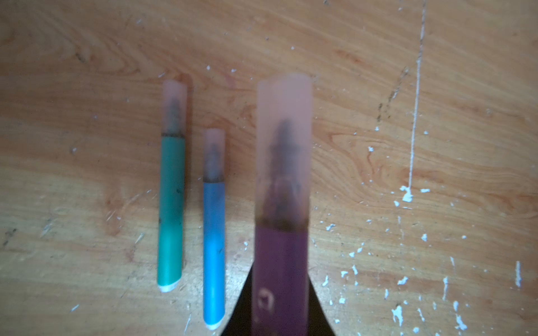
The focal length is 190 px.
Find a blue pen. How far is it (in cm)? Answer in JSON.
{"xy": [213, 134], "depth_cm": 13.5}
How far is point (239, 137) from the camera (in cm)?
14.9
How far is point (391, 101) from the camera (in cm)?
17.5
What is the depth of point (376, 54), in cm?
17.2
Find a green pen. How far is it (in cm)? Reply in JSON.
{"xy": [174, 89], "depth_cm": 12.8}
